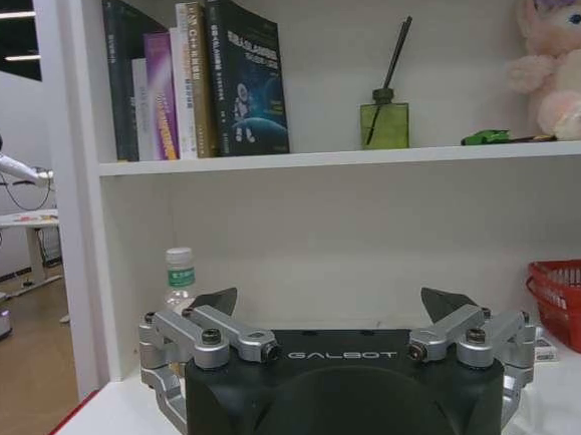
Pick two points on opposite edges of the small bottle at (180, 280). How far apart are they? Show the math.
Physical size ≈ 4.0 cm
Edges: (167, 279), (193, 281)
Size in pixels = sqrt((193 - 167)^2 + (281 - 279)^2) = 26 px
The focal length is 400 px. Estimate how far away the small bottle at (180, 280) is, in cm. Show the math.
Distance from the camera = focal length * physical size / size in pixels = 400 * 4.0 / 26 = 61.5 cm
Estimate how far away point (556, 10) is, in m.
0.67
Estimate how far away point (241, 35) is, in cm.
66.4
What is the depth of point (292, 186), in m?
0.81
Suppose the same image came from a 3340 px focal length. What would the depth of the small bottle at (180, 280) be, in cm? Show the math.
Distance from the camera = focal length * physical size / size in pixels = 3340 * 4.0 / 26 = 513.8 cm
